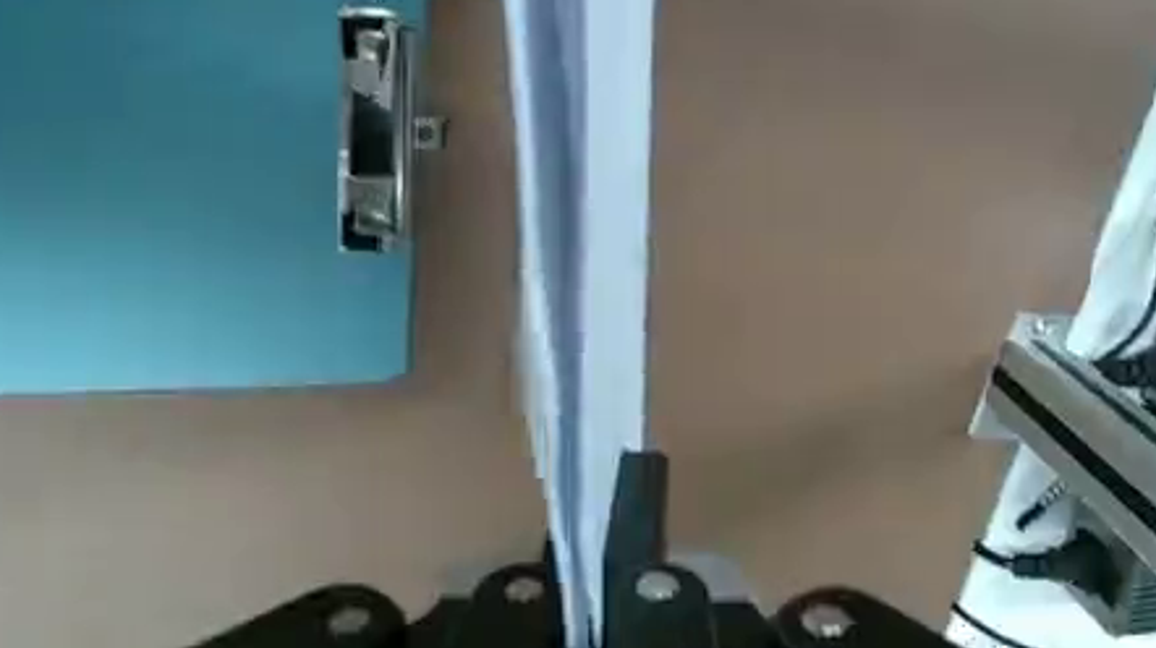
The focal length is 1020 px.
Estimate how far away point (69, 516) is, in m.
0.417
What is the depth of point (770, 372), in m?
0.495
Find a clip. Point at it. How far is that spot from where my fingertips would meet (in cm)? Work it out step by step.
Where the fingertips would meet: pixel (623, 508), depth ~ 15.6 cm
Clip: pixel (370, 131), depth ~ 39.7 cm
Ahead = object depth - fingertip depth = 39.7 - 15.6 = 24.1 cm
Right of the fingertips ~ -11.2 cm
Down from the fingertips ~ -6.9 cm
Total distance = sqrt(ahead**2 + right**2 + down**2) = sqrt(24.1**2 + (-11.2)**2 + (-6.9)**2) = 27.5 cm
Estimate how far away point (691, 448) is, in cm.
49.7
